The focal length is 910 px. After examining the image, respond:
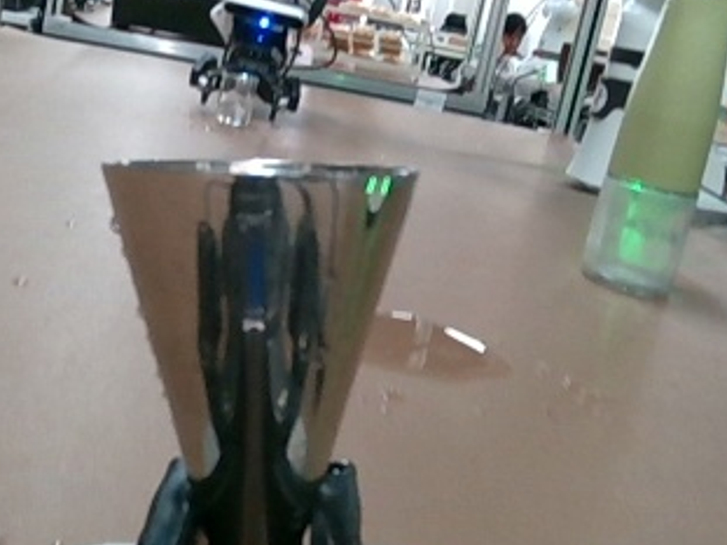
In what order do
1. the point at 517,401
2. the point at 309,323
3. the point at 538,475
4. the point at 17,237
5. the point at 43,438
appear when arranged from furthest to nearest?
the point at 17,237 → the point at 517,401 → the point at 538,475 → the point at 43,438 → the point at 309,323

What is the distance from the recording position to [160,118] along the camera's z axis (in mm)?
1054

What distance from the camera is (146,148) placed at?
2.844ft

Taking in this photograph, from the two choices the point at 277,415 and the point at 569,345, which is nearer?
the point at 277,415

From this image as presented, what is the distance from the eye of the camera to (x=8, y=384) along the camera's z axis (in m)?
0.359

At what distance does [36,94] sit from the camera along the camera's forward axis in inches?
40.94

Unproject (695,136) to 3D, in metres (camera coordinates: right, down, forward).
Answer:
(0.250, -0.103, 0.690)

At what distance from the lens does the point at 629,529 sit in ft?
1.186

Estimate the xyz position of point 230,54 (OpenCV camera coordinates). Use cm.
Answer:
(-18.1, -29.4, 119.8)

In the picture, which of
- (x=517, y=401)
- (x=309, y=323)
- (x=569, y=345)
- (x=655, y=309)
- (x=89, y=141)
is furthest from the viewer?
(x=89, y=141)

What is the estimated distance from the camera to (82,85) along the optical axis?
1179 mm

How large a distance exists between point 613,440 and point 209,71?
0.908 meters

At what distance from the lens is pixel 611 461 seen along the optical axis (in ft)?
1.364

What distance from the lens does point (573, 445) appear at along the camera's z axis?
42.6 cm

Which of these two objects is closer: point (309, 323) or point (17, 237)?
point (309, 323)

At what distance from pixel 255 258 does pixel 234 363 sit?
0.58 inches

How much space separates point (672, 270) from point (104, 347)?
480 mm

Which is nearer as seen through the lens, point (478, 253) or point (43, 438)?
point (43, 438)

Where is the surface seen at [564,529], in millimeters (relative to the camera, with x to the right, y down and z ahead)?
(74, 95, 350)

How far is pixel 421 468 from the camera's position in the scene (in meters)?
0.371

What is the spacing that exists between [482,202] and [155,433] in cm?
65.9

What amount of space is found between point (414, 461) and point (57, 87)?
893 mm

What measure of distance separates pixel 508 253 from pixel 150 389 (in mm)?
435
